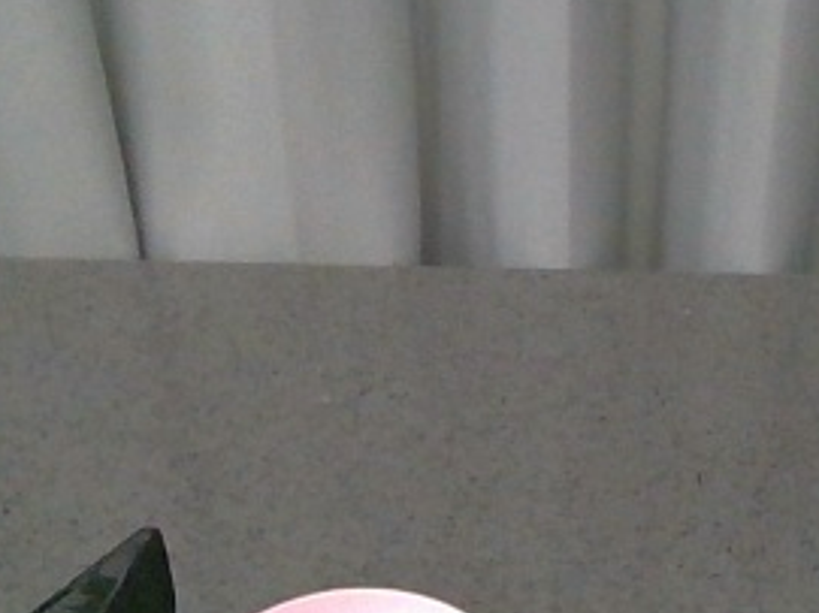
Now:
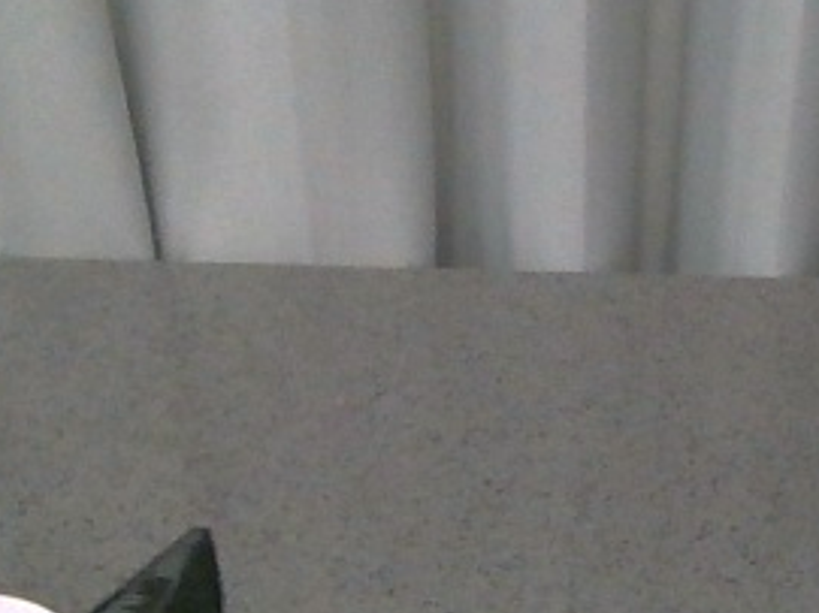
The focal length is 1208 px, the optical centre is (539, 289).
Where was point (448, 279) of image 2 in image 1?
[433, 276]
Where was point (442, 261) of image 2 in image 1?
[427, 258]
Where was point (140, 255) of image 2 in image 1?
[124, 254]
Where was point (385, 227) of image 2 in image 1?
[370, 225]
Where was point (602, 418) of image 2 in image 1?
[587, 415]
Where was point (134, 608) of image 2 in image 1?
on the gripper
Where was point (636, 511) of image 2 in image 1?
[620, 508]
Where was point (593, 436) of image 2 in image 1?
[578, 433]
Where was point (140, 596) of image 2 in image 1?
on the gripper
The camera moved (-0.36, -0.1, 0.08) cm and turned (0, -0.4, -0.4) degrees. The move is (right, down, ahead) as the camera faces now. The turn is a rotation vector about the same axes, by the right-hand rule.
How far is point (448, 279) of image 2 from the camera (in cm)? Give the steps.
Same point in image 1: (433, 276)
Lens distortion: small
Without the rotation = (433, 276) rotated by (0, 0.4, 0.4) degrees = (442, 275)
Shift in x = 442 - 448 = -6 px, too small to triangulate
Depth ≈ 72.8 cm
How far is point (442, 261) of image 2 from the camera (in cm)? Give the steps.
Same point in image 1: (427, 258)
Lens distortion: small
Without the rotation = (427, 258) rotated by (0, 0.4, 0.4) degrees = (436, 257)
Shift in x = 436 - 442 = -6 px, too small to triangulate
Depth ≈ 76.4 cm
